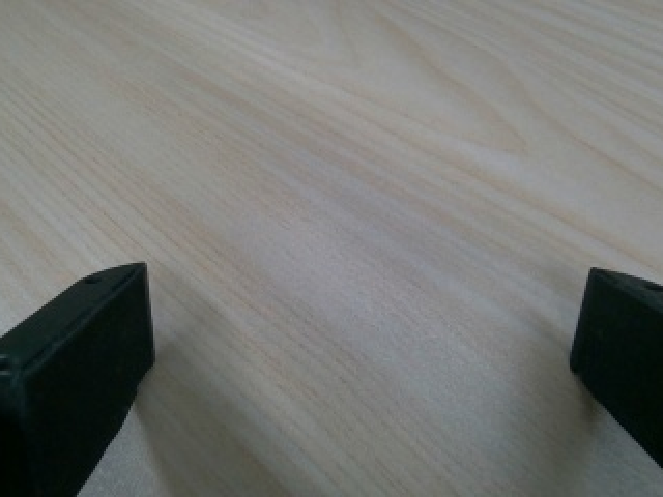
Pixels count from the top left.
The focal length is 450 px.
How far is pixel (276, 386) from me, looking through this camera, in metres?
About 0.096m
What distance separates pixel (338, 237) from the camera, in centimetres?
About 11.3cm
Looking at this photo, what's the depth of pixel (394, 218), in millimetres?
About 116mm
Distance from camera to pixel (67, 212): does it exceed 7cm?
Yes
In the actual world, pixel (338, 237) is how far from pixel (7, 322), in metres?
About 0.080m
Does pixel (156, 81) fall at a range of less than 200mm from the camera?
Yes
